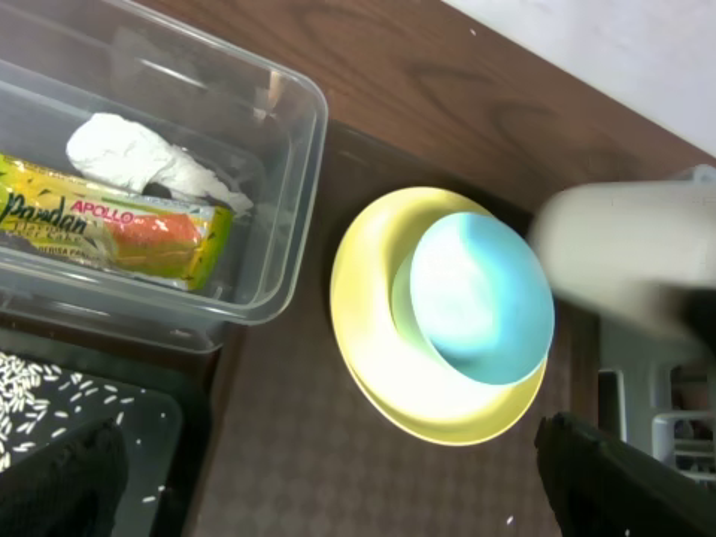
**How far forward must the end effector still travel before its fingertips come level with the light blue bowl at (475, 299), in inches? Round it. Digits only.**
10

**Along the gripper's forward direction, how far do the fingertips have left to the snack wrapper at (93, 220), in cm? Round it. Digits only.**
18

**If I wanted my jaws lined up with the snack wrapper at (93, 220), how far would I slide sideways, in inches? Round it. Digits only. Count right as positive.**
-5

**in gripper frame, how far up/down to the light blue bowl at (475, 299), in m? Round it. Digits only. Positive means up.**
-0.11

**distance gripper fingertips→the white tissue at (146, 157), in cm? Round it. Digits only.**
23

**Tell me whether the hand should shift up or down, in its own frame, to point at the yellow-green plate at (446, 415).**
down

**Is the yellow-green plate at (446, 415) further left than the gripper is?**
nope

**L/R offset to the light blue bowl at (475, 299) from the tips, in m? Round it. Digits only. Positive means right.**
+0.11

